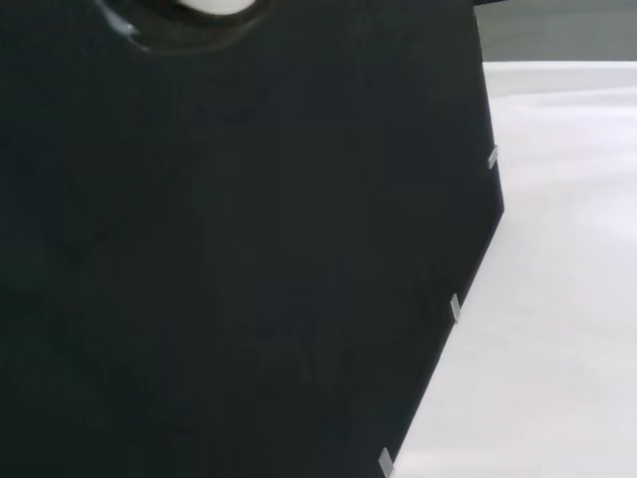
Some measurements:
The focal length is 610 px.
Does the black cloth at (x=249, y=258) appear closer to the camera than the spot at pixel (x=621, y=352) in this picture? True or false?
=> true
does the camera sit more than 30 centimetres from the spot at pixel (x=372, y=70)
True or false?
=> true
